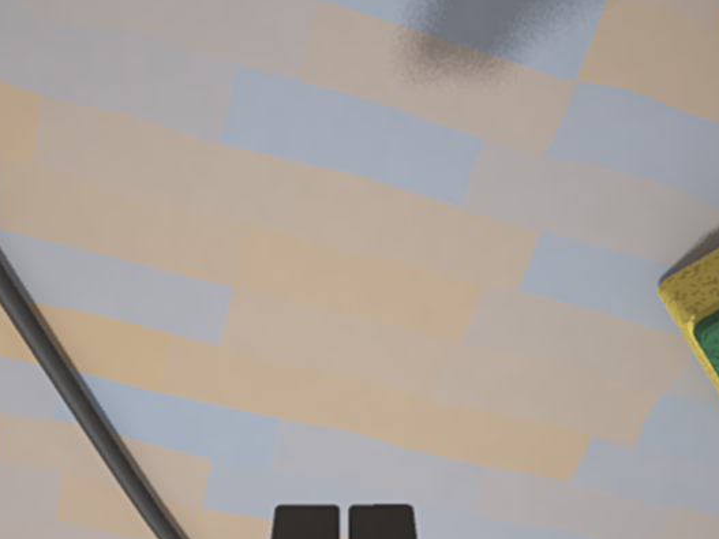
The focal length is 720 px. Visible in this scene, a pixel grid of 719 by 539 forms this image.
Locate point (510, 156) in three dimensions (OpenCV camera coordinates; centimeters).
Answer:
(3.9, -2.9, 18.4)

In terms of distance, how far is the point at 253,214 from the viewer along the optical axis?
0.624ft

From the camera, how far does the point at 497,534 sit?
239 millimetres

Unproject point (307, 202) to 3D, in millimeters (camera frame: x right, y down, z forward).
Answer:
(-14, -18, 189)

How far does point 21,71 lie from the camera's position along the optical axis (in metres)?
0.174

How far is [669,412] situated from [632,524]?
0.045 m

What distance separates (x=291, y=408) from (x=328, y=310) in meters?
0.035

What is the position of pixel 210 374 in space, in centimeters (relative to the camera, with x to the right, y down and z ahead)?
(-4.3, 3.1, 21.1)

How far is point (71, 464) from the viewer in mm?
225

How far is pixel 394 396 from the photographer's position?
21.5 cm

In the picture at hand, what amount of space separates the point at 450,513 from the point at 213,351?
0.310 feet

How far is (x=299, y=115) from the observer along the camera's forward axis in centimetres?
17.9

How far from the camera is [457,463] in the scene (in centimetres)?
22.6

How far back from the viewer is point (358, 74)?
17.5cm

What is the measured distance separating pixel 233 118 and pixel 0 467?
0.444 ft

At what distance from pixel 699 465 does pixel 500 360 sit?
7.7cm

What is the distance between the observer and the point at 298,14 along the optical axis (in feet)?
0.555
